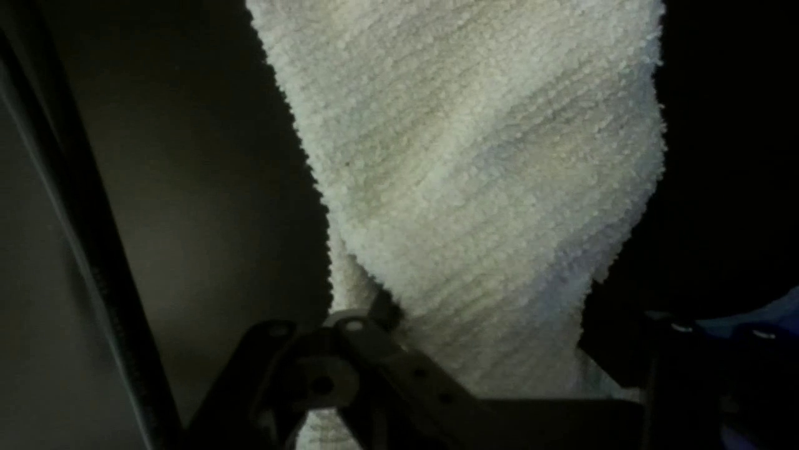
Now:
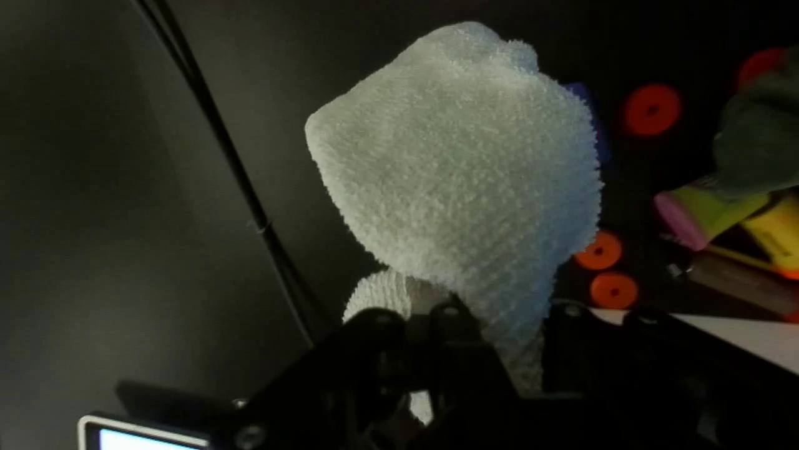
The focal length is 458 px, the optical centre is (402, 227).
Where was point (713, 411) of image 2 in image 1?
on the gripper
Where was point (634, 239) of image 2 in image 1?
out of view
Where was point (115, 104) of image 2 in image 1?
out of view
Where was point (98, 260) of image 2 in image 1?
out of view
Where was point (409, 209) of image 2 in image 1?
moved
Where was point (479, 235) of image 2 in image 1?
moved
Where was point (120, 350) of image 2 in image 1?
out of view
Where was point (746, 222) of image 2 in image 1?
out of view
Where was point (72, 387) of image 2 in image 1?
out of view
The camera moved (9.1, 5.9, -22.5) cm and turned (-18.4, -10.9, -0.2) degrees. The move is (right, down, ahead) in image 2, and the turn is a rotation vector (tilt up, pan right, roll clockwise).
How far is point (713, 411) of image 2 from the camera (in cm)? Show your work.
Same point in image 1: it moves with the camera, so can't triangulate
Depth by eye ≈ 10.0 cm
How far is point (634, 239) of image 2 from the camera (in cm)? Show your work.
Same point in image 1: out of view, so can't triangulate
Depth by eye ≈ 38.0 cm
